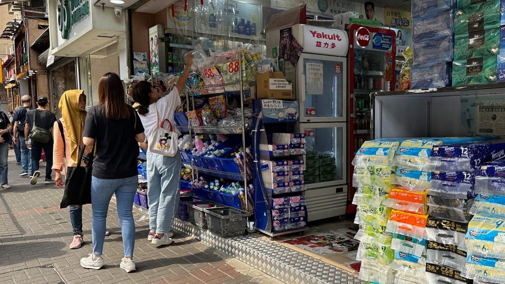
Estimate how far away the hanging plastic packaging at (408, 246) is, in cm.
252.7
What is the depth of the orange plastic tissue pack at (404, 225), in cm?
250.2
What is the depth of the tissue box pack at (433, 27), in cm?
257.4
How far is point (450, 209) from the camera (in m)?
2.32
